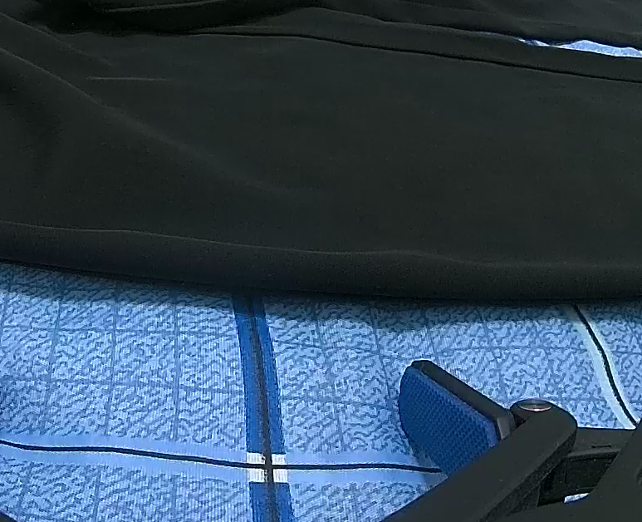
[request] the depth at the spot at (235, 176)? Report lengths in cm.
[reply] 20.4cm.
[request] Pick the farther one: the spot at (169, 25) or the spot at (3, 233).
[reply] The spot at (169, 25).
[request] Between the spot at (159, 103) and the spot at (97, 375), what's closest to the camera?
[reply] The spot at (97, 375).
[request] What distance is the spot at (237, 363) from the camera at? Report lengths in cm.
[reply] 15.3cm.
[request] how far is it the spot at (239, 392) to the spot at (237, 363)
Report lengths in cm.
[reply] 0.9cm.
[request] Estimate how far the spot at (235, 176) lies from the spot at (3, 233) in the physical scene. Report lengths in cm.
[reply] 7.8cm.
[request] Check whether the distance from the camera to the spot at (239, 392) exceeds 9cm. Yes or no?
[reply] Yes.
